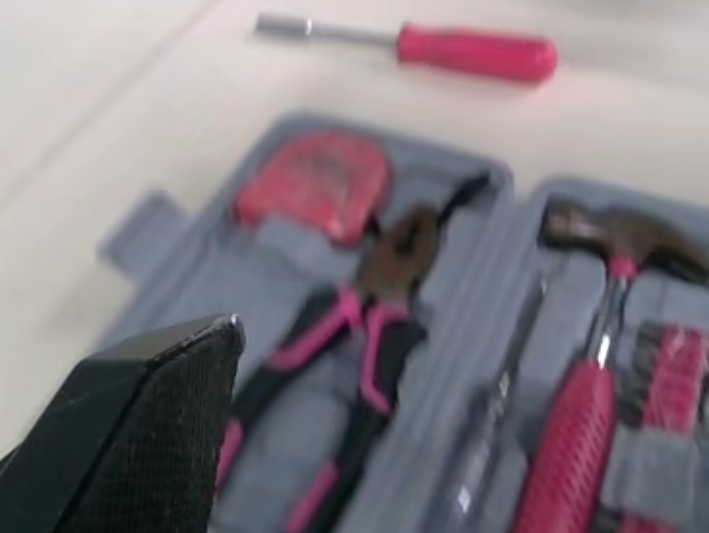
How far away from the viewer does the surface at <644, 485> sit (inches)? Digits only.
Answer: 9.5
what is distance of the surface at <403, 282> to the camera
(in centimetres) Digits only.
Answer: 30.7
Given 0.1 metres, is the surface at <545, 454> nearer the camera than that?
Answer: No.
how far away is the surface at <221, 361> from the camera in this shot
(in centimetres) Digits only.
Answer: 9.7
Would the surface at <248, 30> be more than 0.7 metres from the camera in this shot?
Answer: No.
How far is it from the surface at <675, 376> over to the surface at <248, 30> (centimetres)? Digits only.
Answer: 32.4
